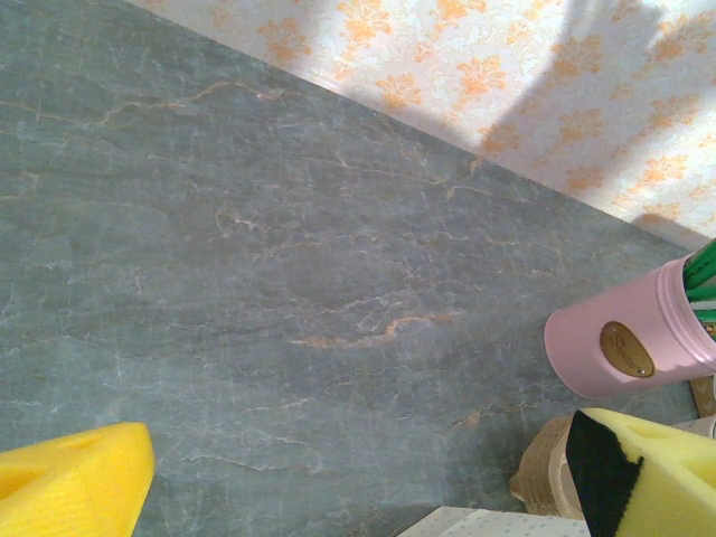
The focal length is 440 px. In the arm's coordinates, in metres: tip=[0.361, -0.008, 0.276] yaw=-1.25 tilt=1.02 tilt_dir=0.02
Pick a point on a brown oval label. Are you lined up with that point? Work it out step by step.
Brown oval label: pixel (622, 349)
Going straight down, the gripper lands at: (201, 483)
Gap right in the picture ≈ 0.347 m
Gap up in the picture ≈ 0.112 m
Picture right, in the arm's axes = (cos(yaw), sin(yaw)) = (cos(-1.25), sin(-1.25)) = (0.315, -0.949)
Picture up, in the arm's axes = (-sin(yaw), cos(yaw)) = (0.949, 0.315)
Move = gap right · picture right + gap up · picture up = 0.347 · (0.315, -0.949) + 0.112 · (0.949, 0.315) = (0.216, -0.294) m
Goal = tip + move = (0.361, -0.008) + (0.216, -0.294) = (0.577, -0.302) m
Length of the move = √(0.216² + (-0.294)²) = 0.365 m
Lined up (within 0.02 m)? 0.365 ≥ 0.02, so no
